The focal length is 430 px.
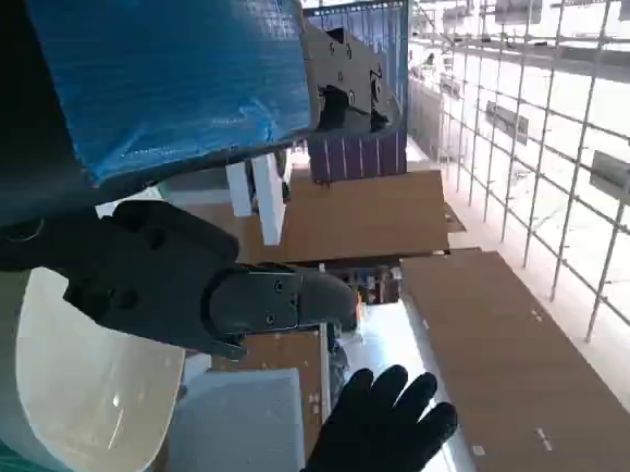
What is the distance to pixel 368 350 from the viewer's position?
10.198 feet

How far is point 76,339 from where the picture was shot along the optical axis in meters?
0.341

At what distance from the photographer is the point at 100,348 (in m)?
0.373

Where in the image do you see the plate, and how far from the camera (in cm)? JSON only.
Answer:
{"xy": [76, 397], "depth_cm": 33.0}

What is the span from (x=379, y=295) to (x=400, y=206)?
30.77 inches

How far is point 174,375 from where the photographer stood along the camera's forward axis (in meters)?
0.416

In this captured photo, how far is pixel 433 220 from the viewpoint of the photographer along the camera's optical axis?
3608mm

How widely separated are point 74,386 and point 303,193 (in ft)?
11.180

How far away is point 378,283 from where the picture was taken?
3563 mm

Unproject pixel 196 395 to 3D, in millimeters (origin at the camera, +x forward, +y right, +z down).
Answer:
(1052, -291, 392)

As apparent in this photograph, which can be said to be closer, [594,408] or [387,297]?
[594,408]

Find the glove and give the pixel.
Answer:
(374,441)

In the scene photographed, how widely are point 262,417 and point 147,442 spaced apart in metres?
0.740

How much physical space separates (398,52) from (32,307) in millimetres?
1379

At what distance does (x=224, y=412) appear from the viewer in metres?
1.051

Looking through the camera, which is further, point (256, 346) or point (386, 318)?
point (386, 318)

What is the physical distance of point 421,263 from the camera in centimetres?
328.0

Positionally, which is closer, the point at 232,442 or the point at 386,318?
the point at 232,442

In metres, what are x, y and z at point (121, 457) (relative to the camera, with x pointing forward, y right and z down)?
(0.331, -0.150, 0.172)
